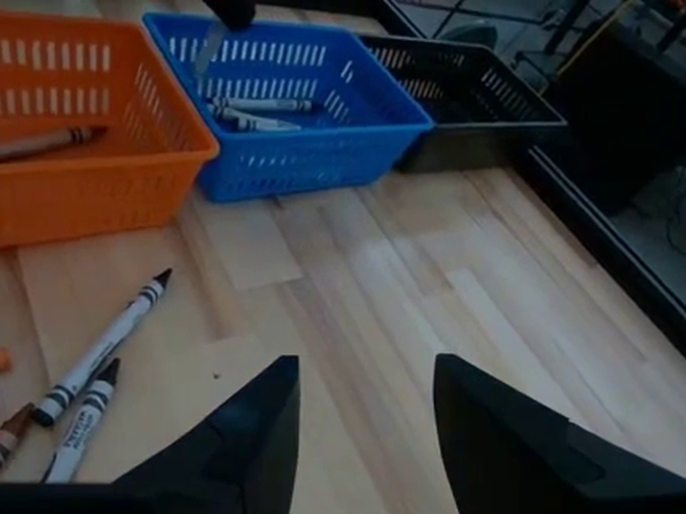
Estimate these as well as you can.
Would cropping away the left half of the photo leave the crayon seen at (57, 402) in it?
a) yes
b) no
b
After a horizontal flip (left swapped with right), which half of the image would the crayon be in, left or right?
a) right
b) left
a
